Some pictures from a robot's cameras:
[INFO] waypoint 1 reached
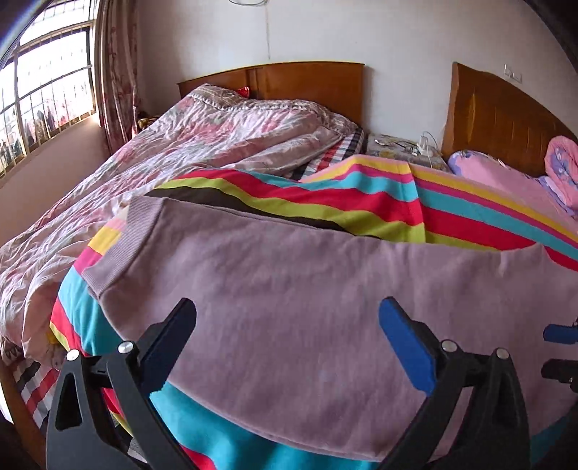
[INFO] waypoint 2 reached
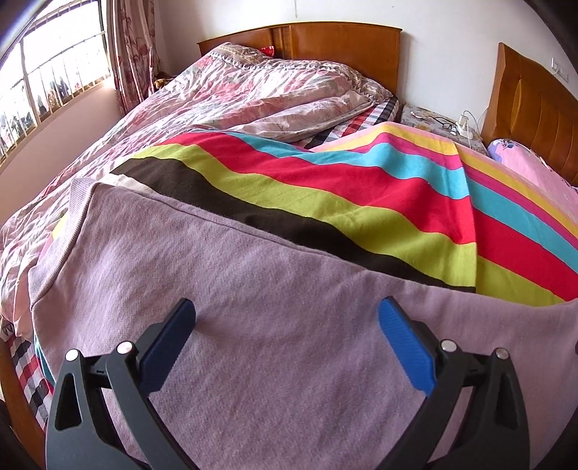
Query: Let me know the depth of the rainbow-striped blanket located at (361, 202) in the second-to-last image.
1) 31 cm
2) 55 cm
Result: 1)
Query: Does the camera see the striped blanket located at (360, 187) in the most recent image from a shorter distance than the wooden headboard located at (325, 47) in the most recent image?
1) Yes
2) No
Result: 1)
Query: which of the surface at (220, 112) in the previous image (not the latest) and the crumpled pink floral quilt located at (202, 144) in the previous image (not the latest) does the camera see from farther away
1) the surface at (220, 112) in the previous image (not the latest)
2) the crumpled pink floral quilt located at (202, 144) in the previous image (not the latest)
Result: 1)
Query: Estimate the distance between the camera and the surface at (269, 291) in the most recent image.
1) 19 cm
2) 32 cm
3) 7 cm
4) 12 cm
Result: 4)
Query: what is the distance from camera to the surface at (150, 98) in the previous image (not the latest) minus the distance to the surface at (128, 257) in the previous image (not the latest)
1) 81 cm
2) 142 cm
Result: 2)
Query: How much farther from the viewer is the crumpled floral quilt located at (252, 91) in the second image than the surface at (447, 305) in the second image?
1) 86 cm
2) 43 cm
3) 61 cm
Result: 1)
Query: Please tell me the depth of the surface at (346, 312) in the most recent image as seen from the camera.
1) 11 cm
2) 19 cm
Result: 1)
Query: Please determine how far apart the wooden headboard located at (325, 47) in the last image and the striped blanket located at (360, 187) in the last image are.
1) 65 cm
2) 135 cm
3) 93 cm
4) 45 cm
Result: 2)
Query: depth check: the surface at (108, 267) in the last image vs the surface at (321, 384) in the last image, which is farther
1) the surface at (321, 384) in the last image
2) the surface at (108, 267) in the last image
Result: 2)
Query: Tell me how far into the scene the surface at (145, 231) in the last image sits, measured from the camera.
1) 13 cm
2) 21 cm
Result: 1)
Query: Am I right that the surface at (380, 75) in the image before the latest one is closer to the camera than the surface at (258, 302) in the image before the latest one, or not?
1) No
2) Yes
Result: 1)
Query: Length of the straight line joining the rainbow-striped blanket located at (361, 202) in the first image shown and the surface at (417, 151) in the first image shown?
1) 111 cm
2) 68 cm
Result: 1)
